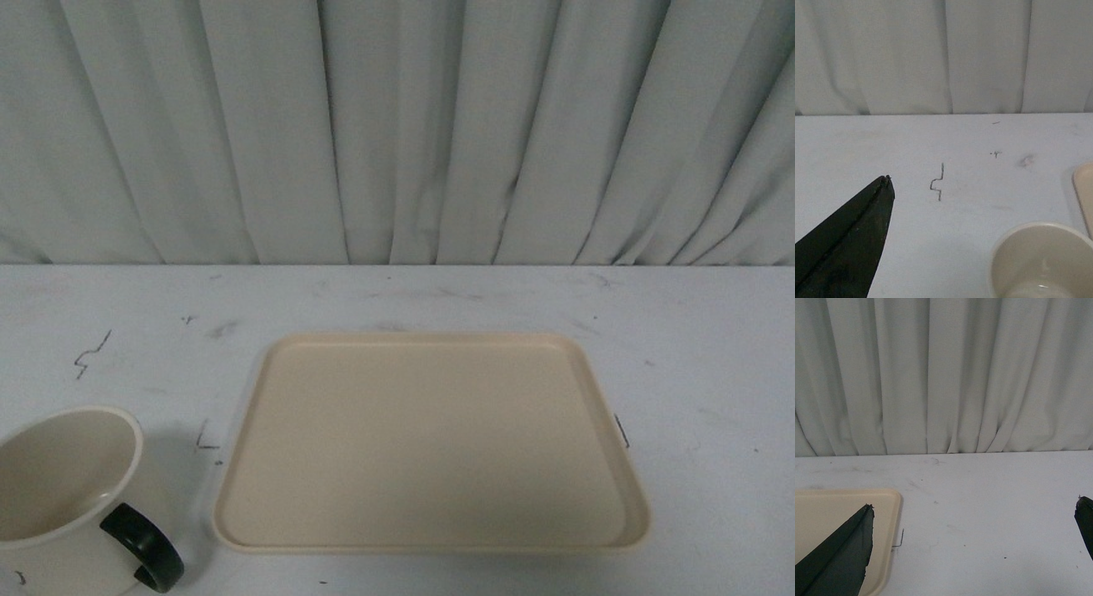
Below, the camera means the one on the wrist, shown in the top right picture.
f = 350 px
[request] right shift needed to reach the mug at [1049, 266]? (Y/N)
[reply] Y
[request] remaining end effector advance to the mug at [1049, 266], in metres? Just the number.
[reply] 0.130
